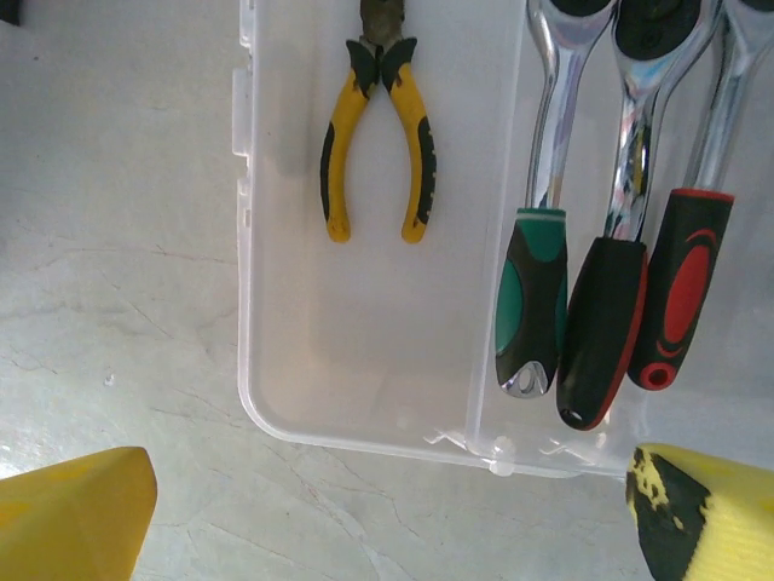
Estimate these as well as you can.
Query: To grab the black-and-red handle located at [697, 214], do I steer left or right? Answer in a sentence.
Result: The lateral correction needed for the black-and-red handle located at [697, 214] is to the right.
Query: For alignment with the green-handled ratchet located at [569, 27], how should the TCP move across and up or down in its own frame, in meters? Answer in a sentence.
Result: The in-plane displacement from the gripper axis to the green-handled ratchet located at [569, 27] amounts to 0.056 m to the right and 0.082 m up.
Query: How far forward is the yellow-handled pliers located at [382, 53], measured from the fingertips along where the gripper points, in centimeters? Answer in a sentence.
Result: In the gripper's forward direction, the gap from the tips to the yellow-handled pliers located at [382, 53] measures 18.6 cm.
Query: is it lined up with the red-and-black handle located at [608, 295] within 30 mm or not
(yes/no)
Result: No.
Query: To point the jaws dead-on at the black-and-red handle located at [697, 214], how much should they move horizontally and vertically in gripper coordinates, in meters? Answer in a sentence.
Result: In the gripper's frame, pointing the fingers straight at the black-and-red handle located at [697, 214] calls for a shift of 0.097 m to the right and 0.029 m up.
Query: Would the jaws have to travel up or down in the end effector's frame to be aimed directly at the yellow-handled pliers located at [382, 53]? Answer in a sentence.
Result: In the gripper's frame, the vertical direction toward the yellow-handled pliers located at [382, 53] is up.
